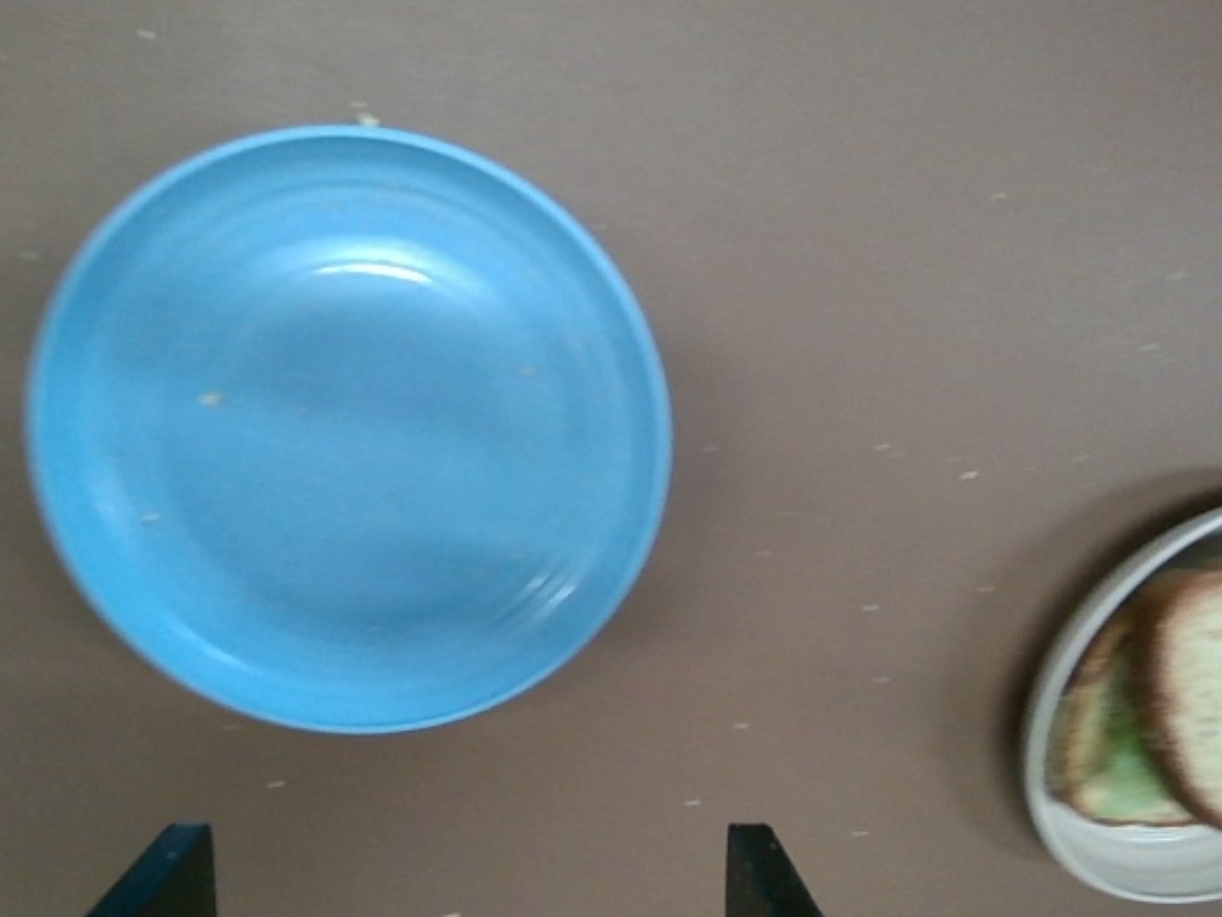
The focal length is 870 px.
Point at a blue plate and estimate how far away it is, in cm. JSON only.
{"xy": [347, 425], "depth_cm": 29.2}
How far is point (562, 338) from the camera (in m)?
0.28
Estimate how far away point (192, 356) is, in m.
0.28
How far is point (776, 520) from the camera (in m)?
0.33
